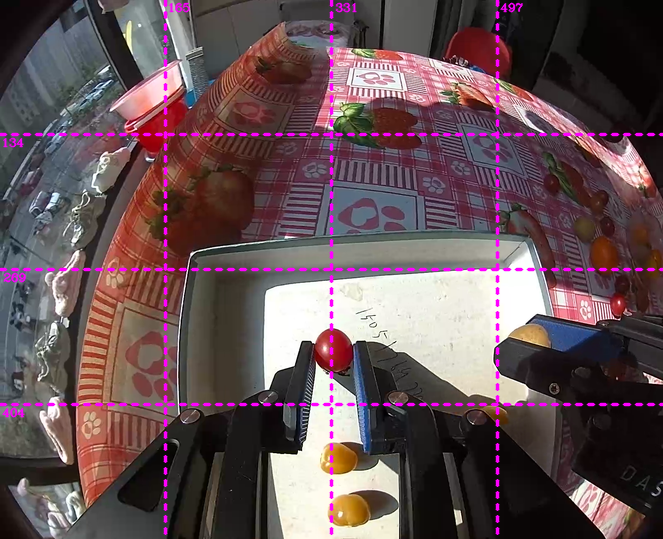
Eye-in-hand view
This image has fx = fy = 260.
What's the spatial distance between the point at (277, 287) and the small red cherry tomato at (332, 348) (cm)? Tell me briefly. Approximately 6.0 centimetres.
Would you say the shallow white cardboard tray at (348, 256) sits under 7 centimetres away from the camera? No.
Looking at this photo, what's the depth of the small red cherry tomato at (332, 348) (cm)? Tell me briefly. 11.3 centimetres or so.
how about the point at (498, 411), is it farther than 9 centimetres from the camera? Yes.
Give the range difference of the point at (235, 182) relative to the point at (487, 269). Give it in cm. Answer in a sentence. Depth difference is 3.0 centimetres.
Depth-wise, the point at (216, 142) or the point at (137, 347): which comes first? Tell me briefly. the point at (137, 347)
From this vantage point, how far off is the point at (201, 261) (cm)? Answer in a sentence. It's about 13.2 centimetres away.
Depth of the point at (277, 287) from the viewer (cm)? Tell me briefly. Roughly 15.4 centimetres from the viewpoint.
